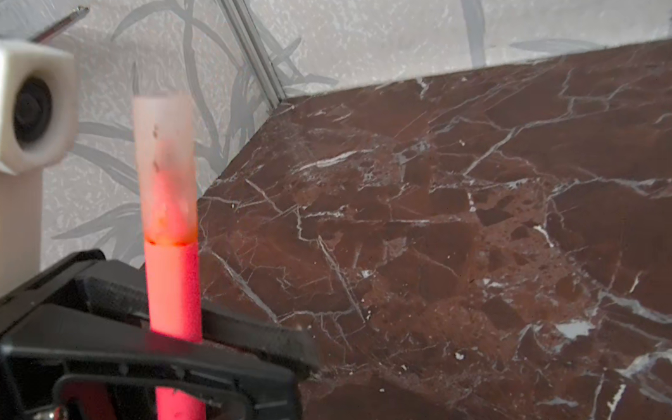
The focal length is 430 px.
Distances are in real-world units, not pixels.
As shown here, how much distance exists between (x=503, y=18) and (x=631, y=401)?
1.613 ft

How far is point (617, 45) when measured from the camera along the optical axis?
2.042ft

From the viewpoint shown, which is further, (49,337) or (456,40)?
(456,40)

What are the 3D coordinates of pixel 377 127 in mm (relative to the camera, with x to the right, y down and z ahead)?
(51, -110, 659)

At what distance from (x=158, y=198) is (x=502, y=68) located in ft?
2.048

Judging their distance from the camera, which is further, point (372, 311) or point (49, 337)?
point (372, 311)

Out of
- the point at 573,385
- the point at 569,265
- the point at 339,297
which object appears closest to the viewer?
the point at 573,385

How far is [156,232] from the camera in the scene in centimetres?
10.7

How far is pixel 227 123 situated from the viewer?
83.3 centimetres

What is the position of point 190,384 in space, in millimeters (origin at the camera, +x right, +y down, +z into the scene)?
(-38, 43, 105)

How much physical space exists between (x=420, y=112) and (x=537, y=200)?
233 millimetres

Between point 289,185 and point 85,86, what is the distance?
0.349m

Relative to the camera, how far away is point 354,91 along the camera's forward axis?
2.533ft

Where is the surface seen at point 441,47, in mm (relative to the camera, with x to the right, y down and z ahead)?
(147, -229, 717)

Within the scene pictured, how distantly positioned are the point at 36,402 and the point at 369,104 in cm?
66.6

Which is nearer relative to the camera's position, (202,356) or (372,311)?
(202,356)

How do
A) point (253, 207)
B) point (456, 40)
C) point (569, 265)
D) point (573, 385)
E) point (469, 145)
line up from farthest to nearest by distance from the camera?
1. point (456, 40)
2. point (253, 207)
3. point (469, 145)
4. point (569, 265)
5. point (573, 385)

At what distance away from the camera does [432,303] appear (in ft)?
1.341

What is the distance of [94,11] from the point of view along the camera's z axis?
60.7 cm

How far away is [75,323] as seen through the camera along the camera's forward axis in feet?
0.355

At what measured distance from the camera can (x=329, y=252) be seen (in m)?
0.502

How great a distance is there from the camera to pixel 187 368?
0.105m

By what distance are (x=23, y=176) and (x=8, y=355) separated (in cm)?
5.3
